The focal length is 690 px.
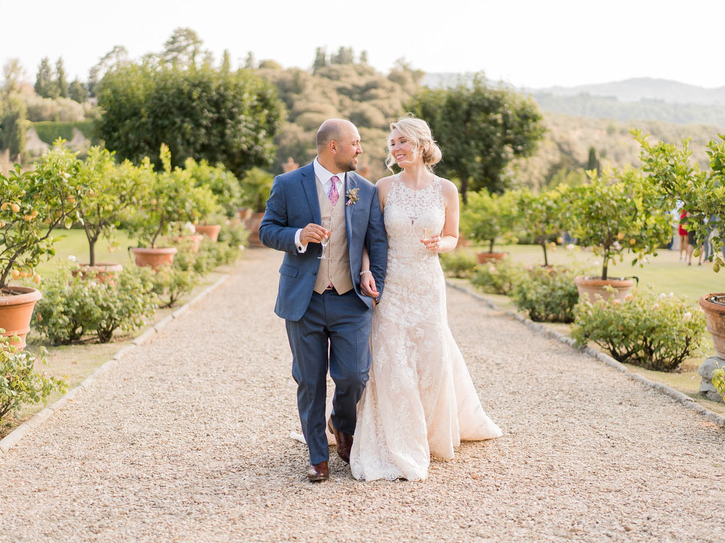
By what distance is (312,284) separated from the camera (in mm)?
3428

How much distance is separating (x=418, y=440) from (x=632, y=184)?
545 cm

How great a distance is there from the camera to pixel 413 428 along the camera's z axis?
3705 mm

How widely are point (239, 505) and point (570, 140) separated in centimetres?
4695

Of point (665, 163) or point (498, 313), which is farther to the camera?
point (498, 313)

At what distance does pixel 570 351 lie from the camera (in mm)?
7009

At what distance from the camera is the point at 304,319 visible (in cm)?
348

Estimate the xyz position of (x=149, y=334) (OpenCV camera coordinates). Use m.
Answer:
(-2.29, 0.68, 7.50)

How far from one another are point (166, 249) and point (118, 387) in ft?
19.6

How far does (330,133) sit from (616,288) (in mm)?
5718

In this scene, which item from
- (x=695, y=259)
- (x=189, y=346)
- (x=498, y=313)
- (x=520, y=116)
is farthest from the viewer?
(x=520, y=116)

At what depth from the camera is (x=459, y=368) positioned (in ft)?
13.3

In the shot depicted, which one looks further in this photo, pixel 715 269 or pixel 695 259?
pixel 695 259

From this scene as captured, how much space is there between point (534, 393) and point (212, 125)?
1615cm

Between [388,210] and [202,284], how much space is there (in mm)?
8717

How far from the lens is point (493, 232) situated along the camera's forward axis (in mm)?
13927

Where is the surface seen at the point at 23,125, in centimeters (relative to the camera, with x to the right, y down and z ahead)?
(-920, -396, 1894)

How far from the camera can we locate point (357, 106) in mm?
45449

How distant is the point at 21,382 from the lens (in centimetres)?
415

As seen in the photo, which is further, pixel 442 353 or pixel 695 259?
pixel 695 259

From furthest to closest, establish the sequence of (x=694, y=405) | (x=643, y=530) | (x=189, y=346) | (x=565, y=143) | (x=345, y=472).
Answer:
(x=565, y=143) → (x=189, y=346) → (x=694, y=405) → (x=345, y=472) → (x=643, y=530)

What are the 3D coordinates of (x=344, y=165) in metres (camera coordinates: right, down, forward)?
(-0.09, -0.53, 3.47)

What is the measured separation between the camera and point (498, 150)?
21.2m
